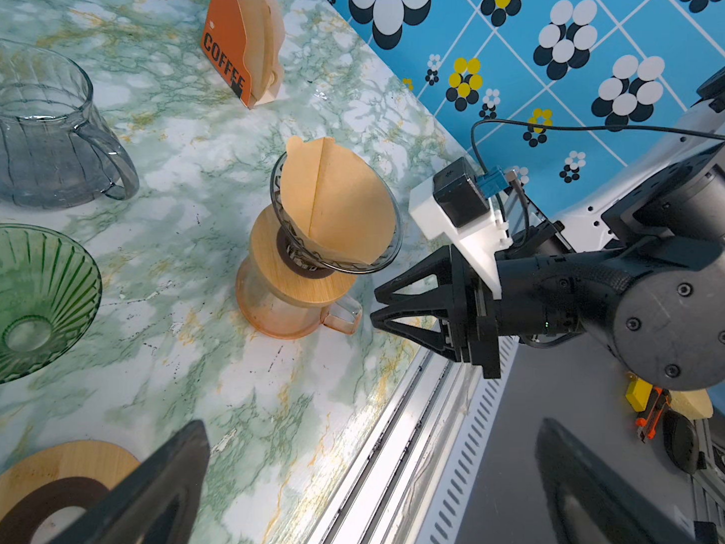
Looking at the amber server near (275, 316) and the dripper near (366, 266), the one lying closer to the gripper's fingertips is the dripper.
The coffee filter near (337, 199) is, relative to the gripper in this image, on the left.
